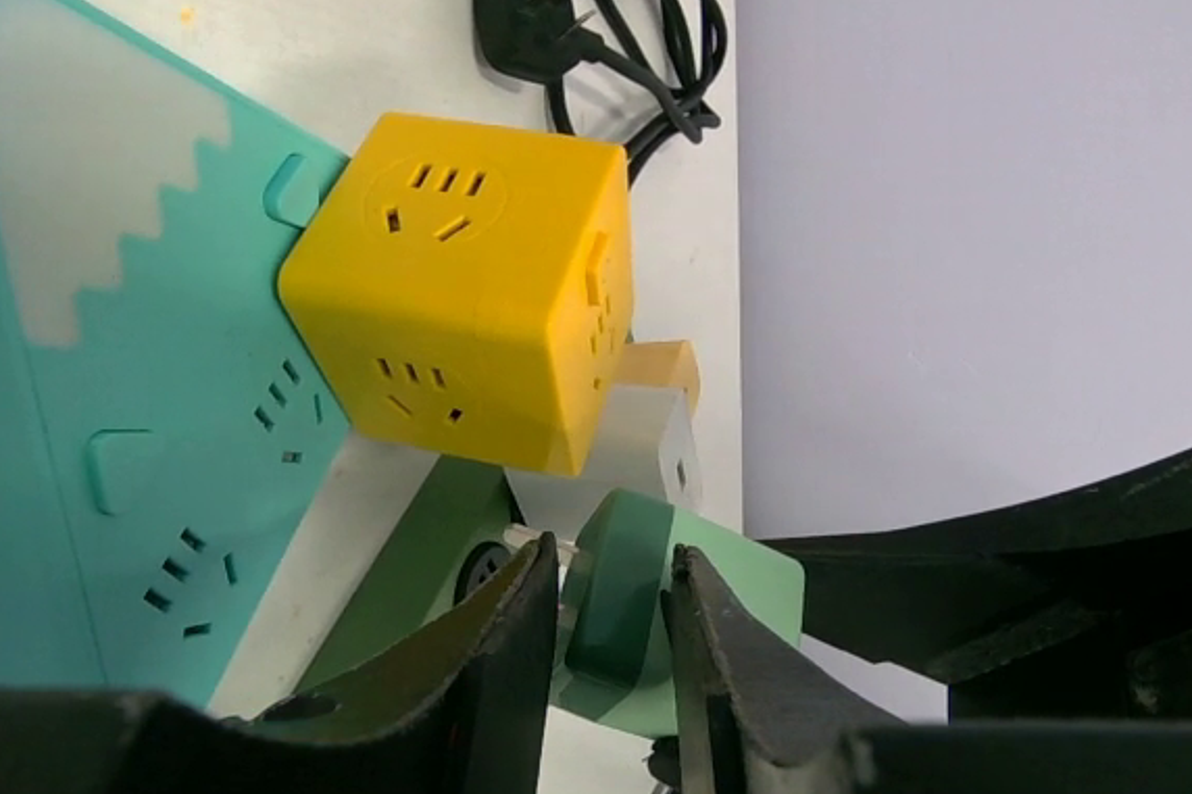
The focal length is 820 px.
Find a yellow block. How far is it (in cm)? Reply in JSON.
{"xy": [455, 286], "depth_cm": 16.1}
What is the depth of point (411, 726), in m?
0.066
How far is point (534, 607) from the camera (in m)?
0.121
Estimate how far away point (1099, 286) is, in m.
0.644
